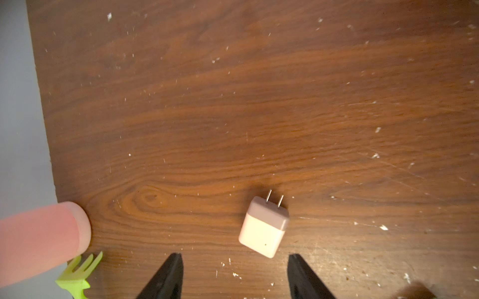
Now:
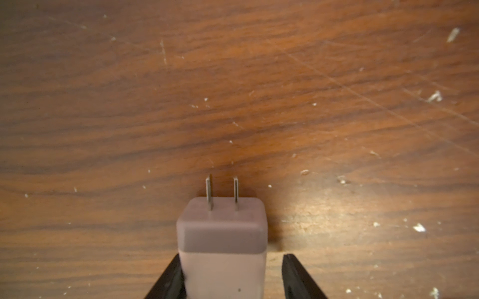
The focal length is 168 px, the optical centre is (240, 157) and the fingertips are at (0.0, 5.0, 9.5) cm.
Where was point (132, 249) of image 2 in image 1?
[218, 228]
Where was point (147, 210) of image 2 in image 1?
[229, 206]
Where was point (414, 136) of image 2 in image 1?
[368, 174]
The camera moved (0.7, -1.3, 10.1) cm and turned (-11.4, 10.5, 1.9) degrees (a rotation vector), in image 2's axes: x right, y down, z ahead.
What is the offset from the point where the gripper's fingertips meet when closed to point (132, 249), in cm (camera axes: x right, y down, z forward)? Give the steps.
Match in image 1: (218, 228)
Lens distortion: small
With the camera's turn undone = (218, 228) rotated by (11.4, -10.5, -1.9) degrees = (190, 194)
Shift in x = 190 - 132 = 58 px
Pixels from centre = 190 - 240 = -50 px
Depth = (focal length * move right - pixels from centre * move ahead) / shift = (168 * 0.7 - (-50) * 10.1) / 58 = (117.6 - (-505)) / 58 = 622.6 / 58 = 10.7 cm
Right of the camera: about -6.9 cm
Down from the camera: about 5.5 cm
From the fingertips = (right, down, depth) - fingertips = (-6.9, 5.5, 10.7) - (0.0, 5.0, 9.5) = (-6.9, 0.5, 1.2) cm
Between the fingers? no
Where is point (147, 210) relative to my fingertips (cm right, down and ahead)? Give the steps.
Match in image 1: (229, 206)
Lens distortion: small
With the camera's turn undone = (229, 206) rotated by (11.4, -10.5, -1.9) degrees = (199, 173)
Shift in x = 199 - 147 = 52 px
Pixels from centre = 199 - 240 = -41 px
Depth = (focal length * move right - pixels from centre * move ahead) / shift = (168 * 0.7 - (-41) * 10.1) / 52 = (117.6 - (-414.1)) / 52 = 531.7 / 52 = 10.2 cm
Right of the camera: about -5.7 cm
Down from the camera: about 3.0 cm
From the fingertips = (right, down, depth) - fingertips = (-5.7, 3.0, 10.2) - (0.0, 5.0, 9.5) = (-5.7, -2.0, 0.7) cm
Between the fingers? no
